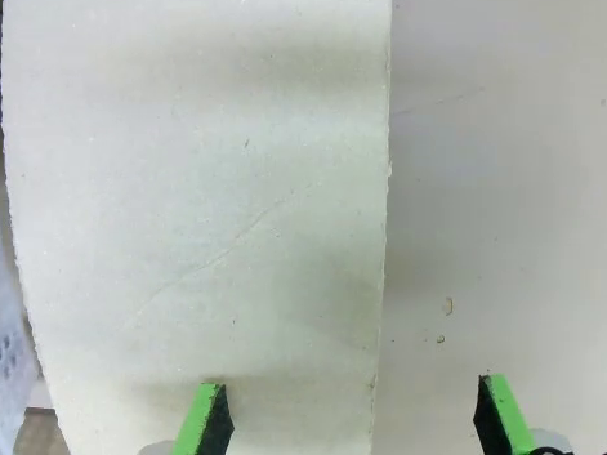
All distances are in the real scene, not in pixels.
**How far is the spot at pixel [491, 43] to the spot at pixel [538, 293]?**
0.155 meters

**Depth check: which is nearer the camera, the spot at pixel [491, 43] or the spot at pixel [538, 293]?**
the spot at pixel [491, 43]

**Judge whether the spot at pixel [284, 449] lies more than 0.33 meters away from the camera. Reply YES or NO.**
NO

